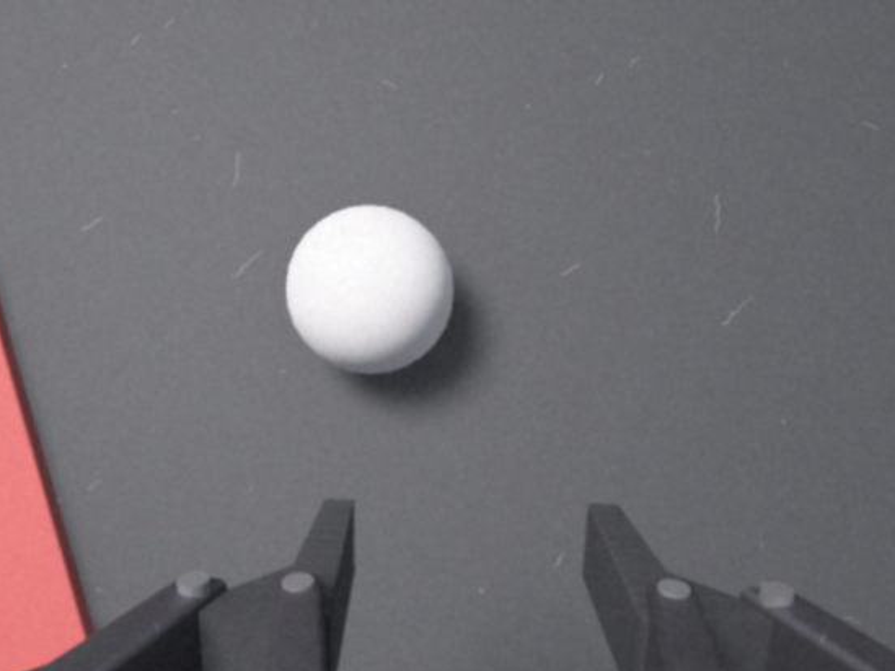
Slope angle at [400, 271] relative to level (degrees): 24 degrees
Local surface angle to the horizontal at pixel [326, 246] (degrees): 30 degrees
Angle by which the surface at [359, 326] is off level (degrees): 38 degrees
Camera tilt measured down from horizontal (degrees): 78 degrees
